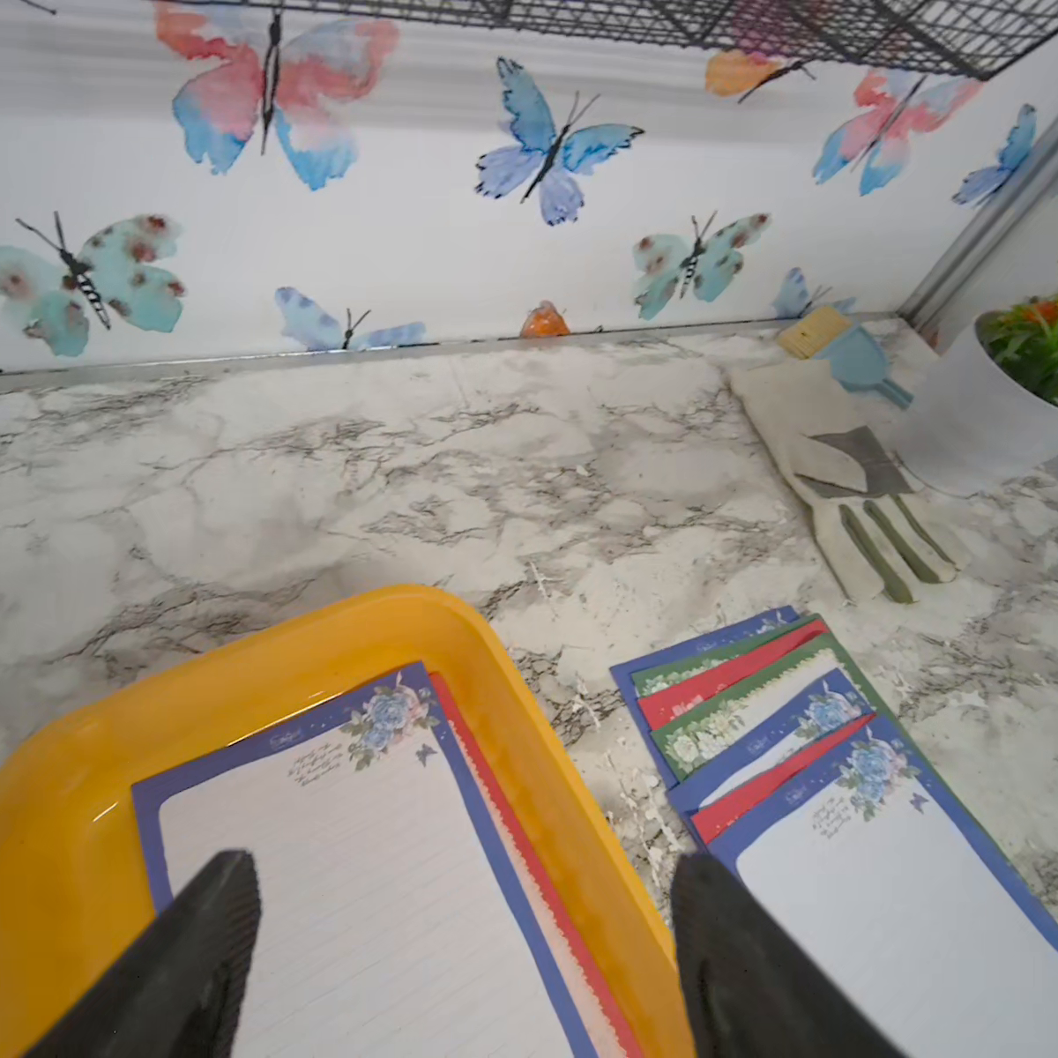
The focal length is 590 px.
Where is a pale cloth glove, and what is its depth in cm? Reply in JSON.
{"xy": [888, 548], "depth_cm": 50.3}
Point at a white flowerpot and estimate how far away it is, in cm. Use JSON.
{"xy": [976, 431], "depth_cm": 50.8}
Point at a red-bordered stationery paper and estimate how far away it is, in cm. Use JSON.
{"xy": [453, 714], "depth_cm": 35.5}
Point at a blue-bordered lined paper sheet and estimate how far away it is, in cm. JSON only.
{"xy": [400, 960], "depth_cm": 29.4}
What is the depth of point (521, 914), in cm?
30.3
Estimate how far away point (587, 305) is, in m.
0.593
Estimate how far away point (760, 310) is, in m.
0.678
